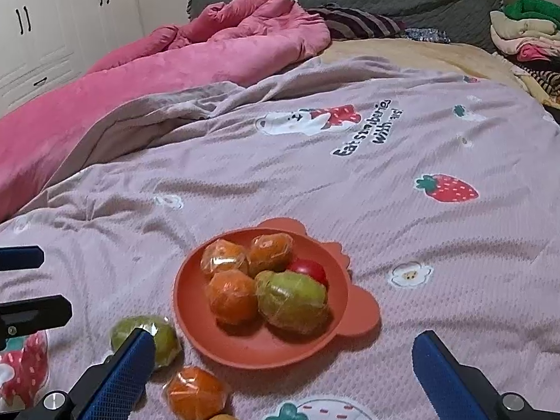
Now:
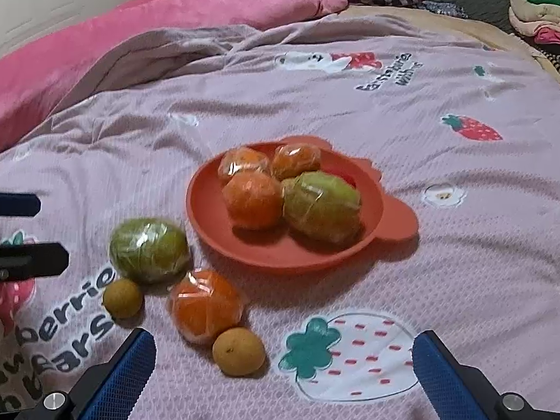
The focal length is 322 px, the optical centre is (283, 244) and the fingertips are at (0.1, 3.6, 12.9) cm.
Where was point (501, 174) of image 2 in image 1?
[469, 243]
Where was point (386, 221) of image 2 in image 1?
[348, 315]
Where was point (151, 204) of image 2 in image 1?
[144, 295]
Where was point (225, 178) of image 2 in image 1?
[206, 274]
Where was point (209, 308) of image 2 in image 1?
[197, 402]
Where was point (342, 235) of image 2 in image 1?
[310, 328]
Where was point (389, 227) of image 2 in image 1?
[350, 322]
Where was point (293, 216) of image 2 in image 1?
[266, 314]
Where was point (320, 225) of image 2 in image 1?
[288, 323]
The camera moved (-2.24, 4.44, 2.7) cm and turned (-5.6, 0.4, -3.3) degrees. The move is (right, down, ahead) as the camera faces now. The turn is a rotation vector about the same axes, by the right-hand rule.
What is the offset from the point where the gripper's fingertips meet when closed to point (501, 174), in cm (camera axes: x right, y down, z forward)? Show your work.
Same point in image 1: (469, 243)
Lens distortion: too large to triangulate
Depth ≈ 22.5 cm
Right of the camera ≈ 18.6 cm
Down from the camera ≈ -6.0 cm
Offset = (right, down, depth) - fingertips = (18.6, -6.0, 22.5) - (0.1, 3.6, 12.9) = (18.5, -9.6, 9.6) cm
Between the fingers? no
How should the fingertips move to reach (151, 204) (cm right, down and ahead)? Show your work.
Same point in image 1: (144, 295)
Lens distortion: too large to triangulate
Depth ≈ 24.1 cm
Right of the camera ≈ -10.5 cm
Down from the camera ≈ -3.2 cm
Offset = (right, down, depth) - fingertips = (-10.5, -3.2, 24.1) - (0.1, 3.6, 12.9) = (-10.6, -6.8, 11.2) cm
Between the fingers? no
